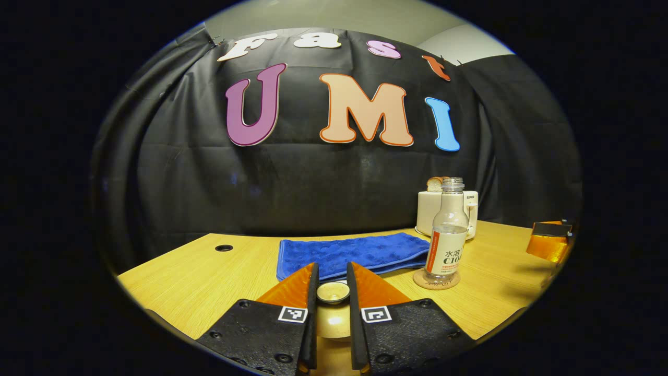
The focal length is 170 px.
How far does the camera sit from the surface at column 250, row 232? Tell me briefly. Around 0.50 m.
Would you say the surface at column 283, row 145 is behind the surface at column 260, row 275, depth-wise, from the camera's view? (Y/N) Y.
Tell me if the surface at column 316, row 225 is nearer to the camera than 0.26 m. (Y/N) N.
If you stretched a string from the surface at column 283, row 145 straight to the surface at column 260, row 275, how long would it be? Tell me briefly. About 0.40 m apart.
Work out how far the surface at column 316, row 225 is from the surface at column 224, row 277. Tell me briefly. The distance is about 0.34 m.
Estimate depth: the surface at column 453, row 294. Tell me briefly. Approximately 0.15 m.
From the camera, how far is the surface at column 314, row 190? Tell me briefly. Roughly 0.51 m from the viewpoint.
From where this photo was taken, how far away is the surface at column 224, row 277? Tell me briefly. About 0.22 m from the camera.
